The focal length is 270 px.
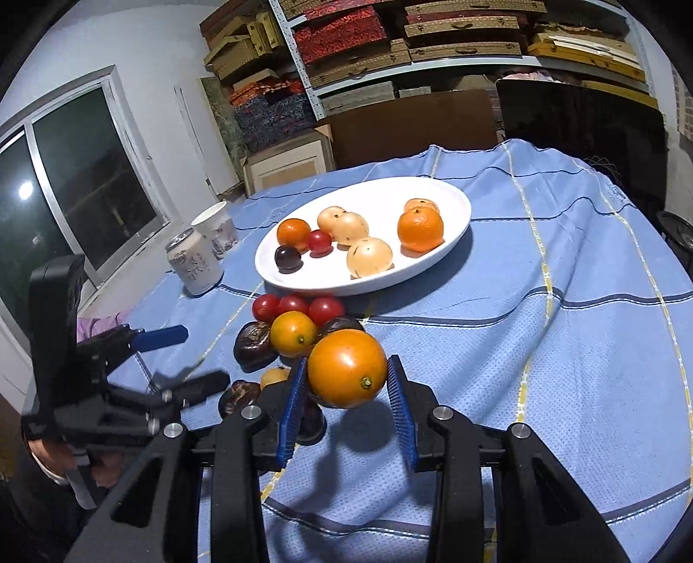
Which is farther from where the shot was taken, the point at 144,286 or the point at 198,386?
the point at 144,286

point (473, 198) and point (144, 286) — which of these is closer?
point (473, 198)

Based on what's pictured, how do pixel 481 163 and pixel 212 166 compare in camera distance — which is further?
pixel 212 166

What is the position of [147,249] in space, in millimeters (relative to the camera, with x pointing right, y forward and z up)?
(-1060, 1103, 243)

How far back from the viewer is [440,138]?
1037 millimetres

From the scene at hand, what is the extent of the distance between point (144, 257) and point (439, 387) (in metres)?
1.487

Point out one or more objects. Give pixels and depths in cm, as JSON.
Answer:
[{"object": "blue cloth", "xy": [542, 389], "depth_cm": 12.6}, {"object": "orange fruit", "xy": [347, 368], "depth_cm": 11.0}]

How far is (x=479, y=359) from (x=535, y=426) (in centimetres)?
5.8

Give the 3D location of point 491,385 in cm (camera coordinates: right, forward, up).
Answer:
(8.3, 13.3, -5.3)

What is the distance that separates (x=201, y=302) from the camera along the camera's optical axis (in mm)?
344

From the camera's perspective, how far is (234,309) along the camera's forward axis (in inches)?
11.74

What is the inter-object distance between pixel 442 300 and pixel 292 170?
1.408 m

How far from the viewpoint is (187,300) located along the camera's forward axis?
359mm

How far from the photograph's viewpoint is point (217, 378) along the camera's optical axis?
15.6 cm

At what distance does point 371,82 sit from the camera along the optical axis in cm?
101.9

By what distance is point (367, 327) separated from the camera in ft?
0.709

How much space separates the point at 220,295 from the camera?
1.110ft

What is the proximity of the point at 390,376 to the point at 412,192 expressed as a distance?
11.93 inches
